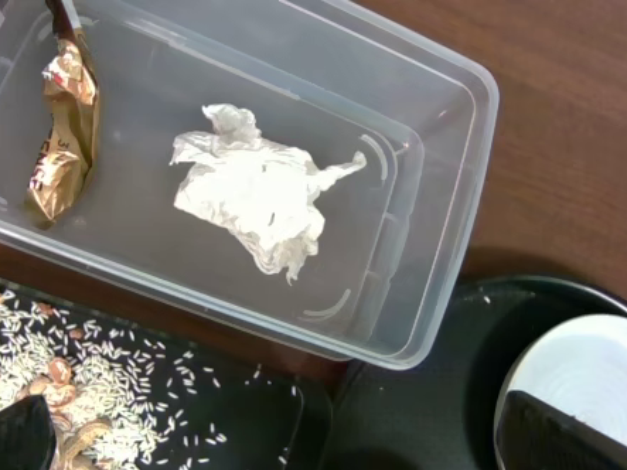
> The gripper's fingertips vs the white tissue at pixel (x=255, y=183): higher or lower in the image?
lower
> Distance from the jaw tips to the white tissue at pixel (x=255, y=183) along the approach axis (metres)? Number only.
0.217
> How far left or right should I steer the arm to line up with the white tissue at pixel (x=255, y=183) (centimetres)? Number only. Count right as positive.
-1.6
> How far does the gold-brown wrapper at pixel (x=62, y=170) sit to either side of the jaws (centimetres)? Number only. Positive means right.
-13.7
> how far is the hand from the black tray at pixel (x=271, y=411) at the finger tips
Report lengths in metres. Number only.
0.245
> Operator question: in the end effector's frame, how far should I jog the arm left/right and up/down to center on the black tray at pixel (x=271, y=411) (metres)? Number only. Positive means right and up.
[-0.006, -0.171]
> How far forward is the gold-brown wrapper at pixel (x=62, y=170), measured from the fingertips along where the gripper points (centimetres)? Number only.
21.3
